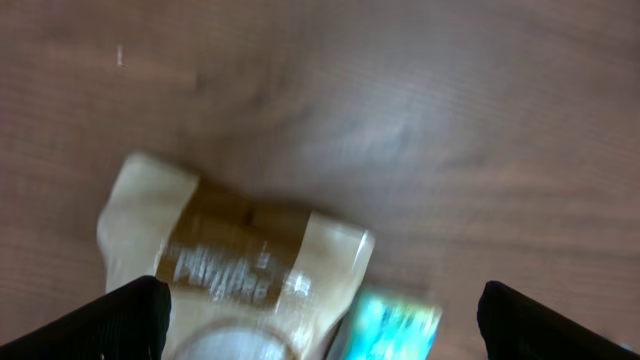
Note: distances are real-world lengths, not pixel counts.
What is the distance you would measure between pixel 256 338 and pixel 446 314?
12.8 centimetres

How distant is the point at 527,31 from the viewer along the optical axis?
0.197m

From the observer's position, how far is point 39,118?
18.8cm

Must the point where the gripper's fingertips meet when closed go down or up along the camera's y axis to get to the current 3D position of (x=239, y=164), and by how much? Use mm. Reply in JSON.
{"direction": "up", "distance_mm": 44}

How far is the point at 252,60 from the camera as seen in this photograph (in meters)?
0.191

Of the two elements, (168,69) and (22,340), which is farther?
(168,69)

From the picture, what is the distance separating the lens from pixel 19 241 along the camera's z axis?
0.648 feet

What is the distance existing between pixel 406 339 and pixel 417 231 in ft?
0.215

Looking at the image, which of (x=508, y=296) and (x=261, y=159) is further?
(x=261, y=159)

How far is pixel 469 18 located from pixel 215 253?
8.01 inches

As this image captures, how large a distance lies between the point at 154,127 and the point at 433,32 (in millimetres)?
177

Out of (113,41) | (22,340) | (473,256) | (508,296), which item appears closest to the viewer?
(22,340)

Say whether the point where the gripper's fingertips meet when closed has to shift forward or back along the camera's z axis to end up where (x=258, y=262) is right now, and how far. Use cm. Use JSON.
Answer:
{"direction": "forward", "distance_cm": 9.0}

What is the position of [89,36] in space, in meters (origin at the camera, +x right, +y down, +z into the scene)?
(-0.132, -0.083, 0.184)

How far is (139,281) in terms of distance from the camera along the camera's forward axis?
8.7 centimetres

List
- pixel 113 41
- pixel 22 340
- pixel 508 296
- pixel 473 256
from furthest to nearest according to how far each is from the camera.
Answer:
1. pixel 473 256
2. pixel 113 41
3. pixel 508 296
4. pixel 22 340

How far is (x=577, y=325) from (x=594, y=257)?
0.206m

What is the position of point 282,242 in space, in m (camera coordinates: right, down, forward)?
(-0.022, 0.035, 0.187)

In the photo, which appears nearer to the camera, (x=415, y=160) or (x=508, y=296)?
(x=508, y=296)

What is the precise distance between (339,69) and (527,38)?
0.118 meters

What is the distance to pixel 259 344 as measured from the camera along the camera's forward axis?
0.195 meters

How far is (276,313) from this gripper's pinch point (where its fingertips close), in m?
0.112

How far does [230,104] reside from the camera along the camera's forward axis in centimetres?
19.3

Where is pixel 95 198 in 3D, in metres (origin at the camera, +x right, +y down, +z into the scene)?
(-0.138, 0.011, 0.196)

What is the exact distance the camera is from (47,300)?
0.668 feet

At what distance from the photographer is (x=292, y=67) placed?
0.192m

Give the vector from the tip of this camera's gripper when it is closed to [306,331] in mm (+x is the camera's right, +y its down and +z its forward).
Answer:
(-8, 59, 104)
